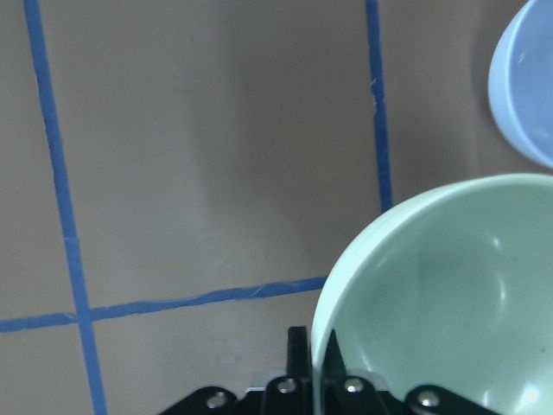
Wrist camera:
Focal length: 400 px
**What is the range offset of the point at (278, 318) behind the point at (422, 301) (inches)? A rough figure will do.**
6 inches

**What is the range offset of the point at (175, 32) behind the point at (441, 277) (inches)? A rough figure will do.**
5 inches

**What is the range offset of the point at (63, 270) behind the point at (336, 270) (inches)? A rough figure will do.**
5 inches

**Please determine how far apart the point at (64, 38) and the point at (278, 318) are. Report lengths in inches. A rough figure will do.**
10 inches

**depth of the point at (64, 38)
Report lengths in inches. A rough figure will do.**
11 inches

